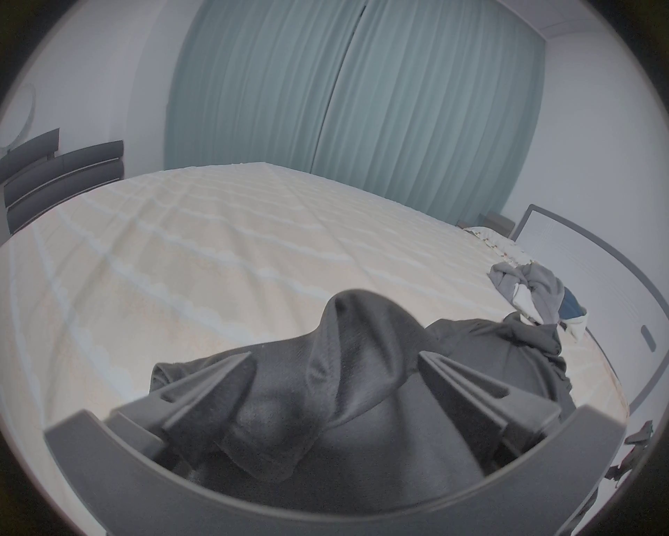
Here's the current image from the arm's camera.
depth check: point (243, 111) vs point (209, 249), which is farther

Point (243, 111)

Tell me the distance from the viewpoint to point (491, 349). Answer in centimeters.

17.0 cm

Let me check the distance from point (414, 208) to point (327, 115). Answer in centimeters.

97.0 cm

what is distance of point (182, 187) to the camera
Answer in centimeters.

33.3 cm

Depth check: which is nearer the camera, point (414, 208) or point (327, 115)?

Point (327, 115)

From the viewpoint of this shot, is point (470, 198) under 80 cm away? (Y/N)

N

